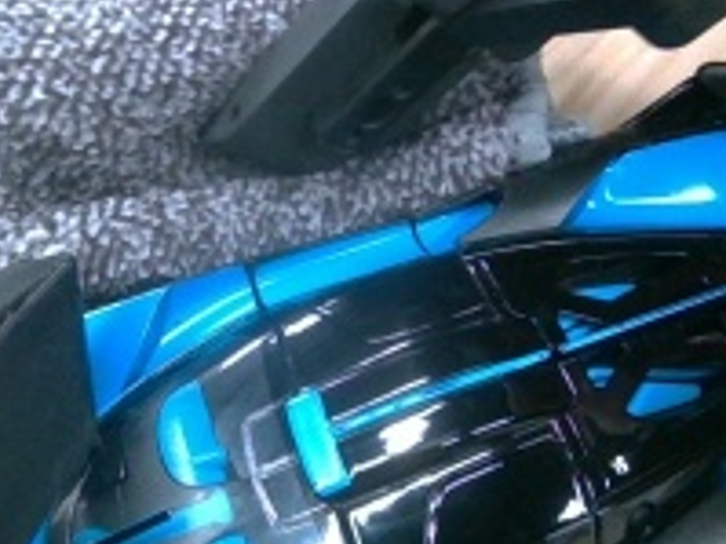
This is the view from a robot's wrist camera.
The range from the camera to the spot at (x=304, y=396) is 3.5 inches.
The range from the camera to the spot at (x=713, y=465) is 3.6 inches.
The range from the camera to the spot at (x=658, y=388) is 3.7 inches.
